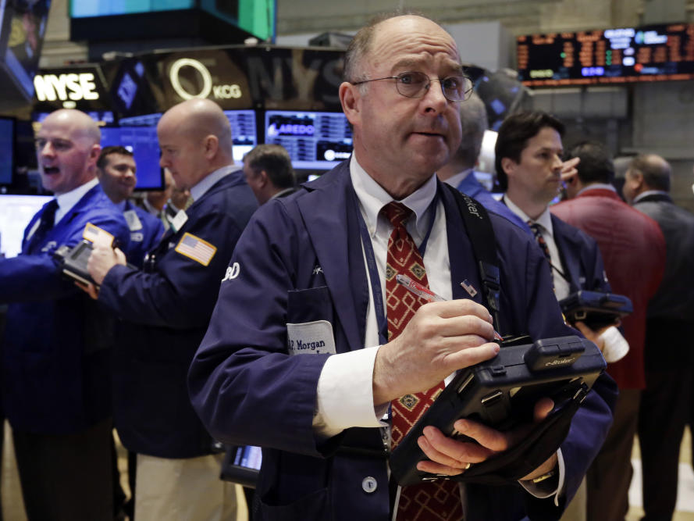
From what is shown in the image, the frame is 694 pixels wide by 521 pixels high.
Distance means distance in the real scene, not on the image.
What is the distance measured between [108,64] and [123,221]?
546 cm

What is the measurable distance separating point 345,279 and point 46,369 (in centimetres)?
192

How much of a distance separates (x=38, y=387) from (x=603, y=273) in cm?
235

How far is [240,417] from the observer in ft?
3.91

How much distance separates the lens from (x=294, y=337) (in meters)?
1.31

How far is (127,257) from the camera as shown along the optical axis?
3298mm

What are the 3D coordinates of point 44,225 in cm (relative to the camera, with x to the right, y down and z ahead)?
(-132, -15, 305)

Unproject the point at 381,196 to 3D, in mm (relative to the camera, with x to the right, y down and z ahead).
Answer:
(73, -137, 1500)

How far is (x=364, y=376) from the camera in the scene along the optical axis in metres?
1.11

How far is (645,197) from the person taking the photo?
15.0 ft

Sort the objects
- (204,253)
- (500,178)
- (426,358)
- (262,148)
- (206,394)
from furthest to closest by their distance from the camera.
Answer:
1. (262,148)
2. (500,178)
3. (204,253)
4. (206,394)
5. (426,358)

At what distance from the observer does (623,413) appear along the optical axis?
365 cm

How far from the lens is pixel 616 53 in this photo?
1056 centimetres

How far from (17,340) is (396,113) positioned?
2071 mm

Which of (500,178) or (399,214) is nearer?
(399,214)

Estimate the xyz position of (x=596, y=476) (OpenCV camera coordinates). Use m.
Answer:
(1.27, 1.10, 3.60)

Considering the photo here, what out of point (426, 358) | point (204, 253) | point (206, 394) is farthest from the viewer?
point (204, 253)

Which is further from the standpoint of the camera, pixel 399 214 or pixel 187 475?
pixel 187 475

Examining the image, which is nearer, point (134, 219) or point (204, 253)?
point (204, 253)

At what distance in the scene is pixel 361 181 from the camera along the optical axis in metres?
1.54

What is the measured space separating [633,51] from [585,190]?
7.90m

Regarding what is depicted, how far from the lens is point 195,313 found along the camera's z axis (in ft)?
8.38

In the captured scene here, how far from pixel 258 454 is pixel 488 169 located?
499cm
